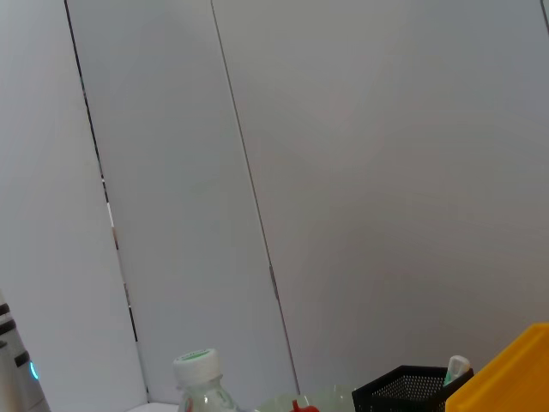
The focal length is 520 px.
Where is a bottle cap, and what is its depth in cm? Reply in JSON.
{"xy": [195, 368], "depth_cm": 35.8}
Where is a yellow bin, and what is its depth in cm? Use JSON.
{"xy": [513, 382], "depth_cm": 38.7}
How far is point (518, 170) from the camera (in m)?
0.489
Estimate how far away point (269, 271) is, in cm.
73.1
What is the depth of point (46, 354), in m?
0.890
